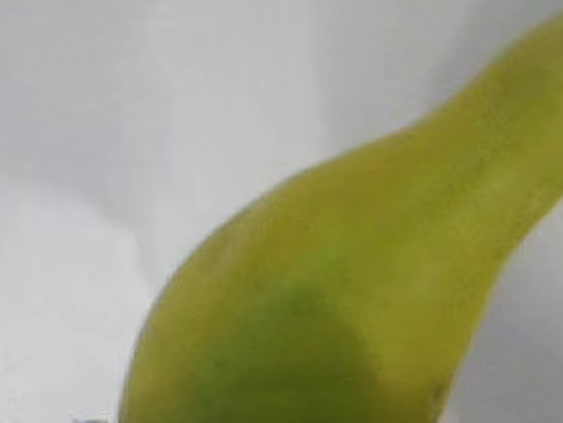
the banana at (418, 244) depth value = 3.5 in
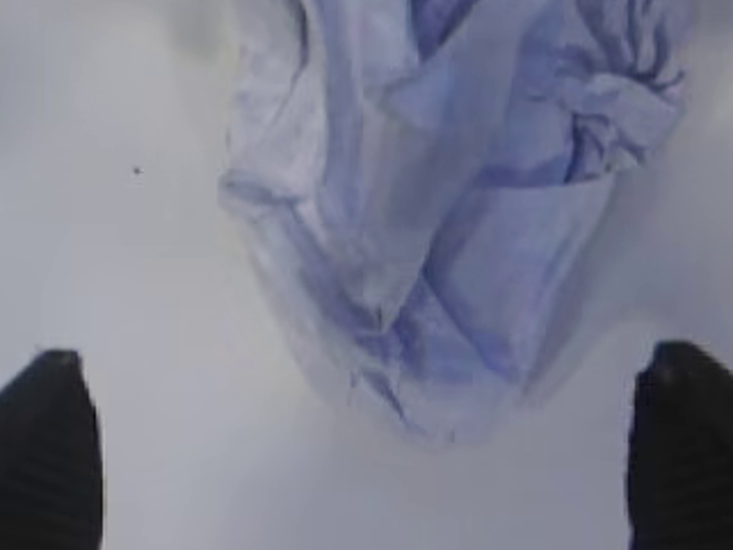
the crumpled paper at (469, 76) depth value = 5.2 in
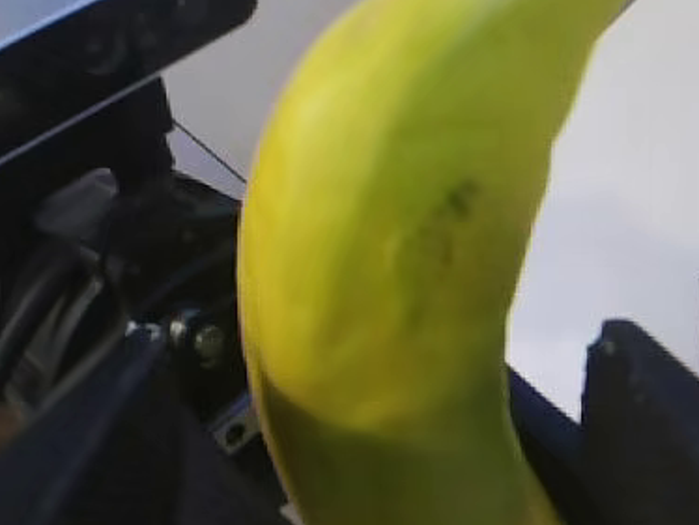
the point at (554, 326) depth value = 24.1 in
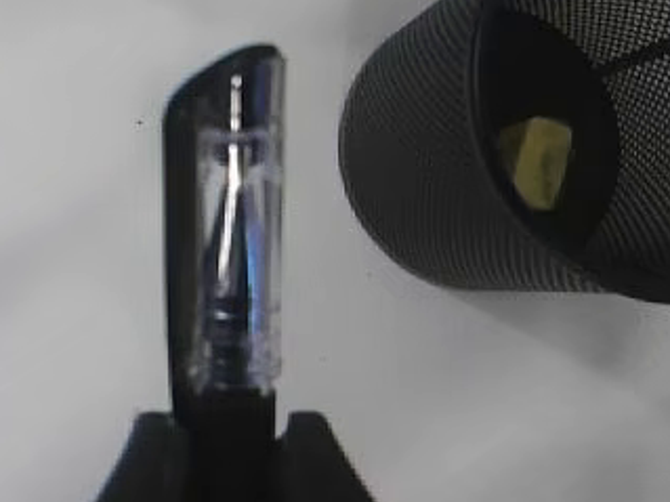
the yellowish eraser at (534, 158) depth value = 10.5 in
